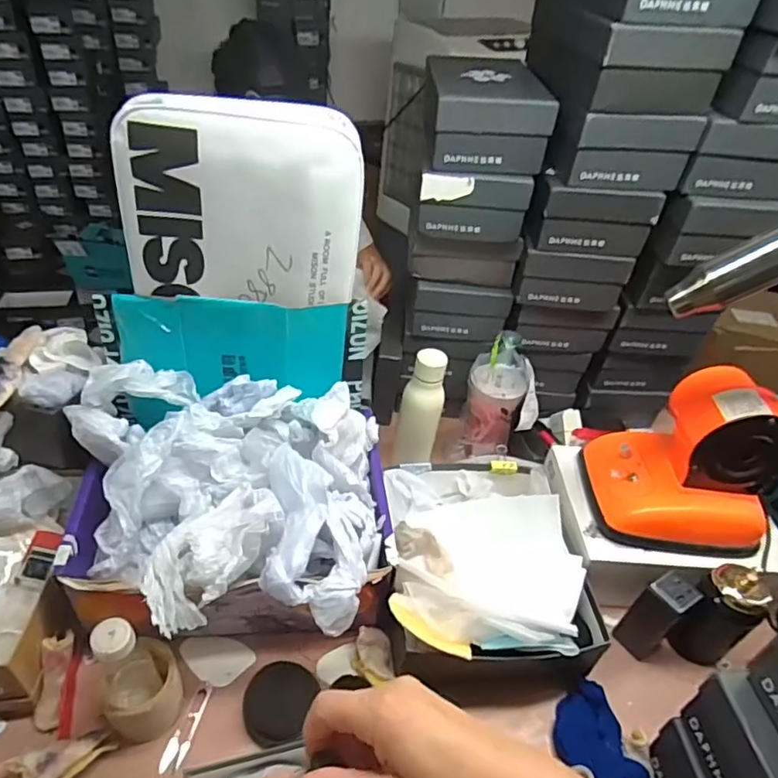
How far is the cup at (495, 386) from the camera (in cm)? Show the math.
Edge pixels: (507, 331), (488, 456)
Actual size ≈ 21.2 cm
Size in the image = √((507 − 488)² + (456 − 331)²) = 126 px
Focal length ≈ 580 px
Depth = focal length × actual size / size in the image = 580 × 21.2 / 126 = 97.6 cm
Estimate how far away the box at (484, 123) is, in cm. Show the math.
Edge pixels: (424, 116), (557, 116)
Actual size ≈ 20.0 cm
Size in the image = 557 − 424 = 133 px
Depth = focal length × actual size / size in the image = 580 × 20.0 / 133 = 87.2 cm
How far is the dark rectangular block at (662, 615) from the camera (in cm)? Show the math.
Edge pixels: (686, 579), (624, 649)
Actual size ≈ 12.4 cm
Size in the image = √((686 − 624)² + (649 − 579)²) = 94 px
Depth = focal length × actual size / size in the image = 580 × 12.4 / 94 = 76.5 cm
